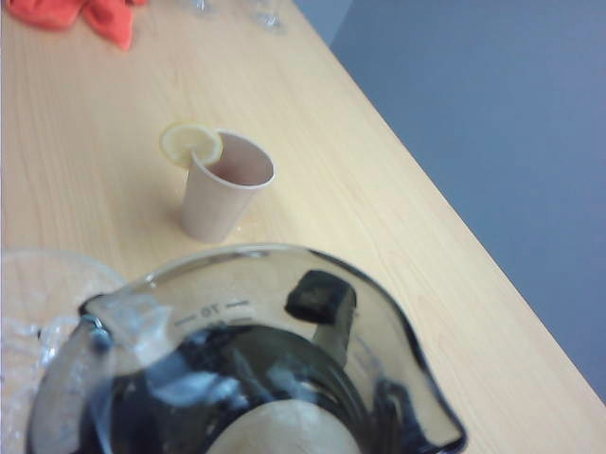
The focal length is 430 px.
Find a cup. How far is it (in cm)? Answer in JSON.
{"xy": [222, 189], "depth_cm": 36.0}
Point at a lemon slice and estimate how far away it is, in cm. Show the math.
Location: (184, 141)
Opposite edges: (160, 145), (222, 145)
Size in pixels = 222 - 160 = 62 px
Actual size: about 4.9 cm
Distance = focal length * actual size / size in pixels = 430 * 4.9 / 62 = 34.0 cm
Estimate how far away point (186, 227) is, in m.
0.415
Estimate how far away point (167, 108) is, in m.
0.532
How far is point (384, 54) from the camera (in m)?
1.987
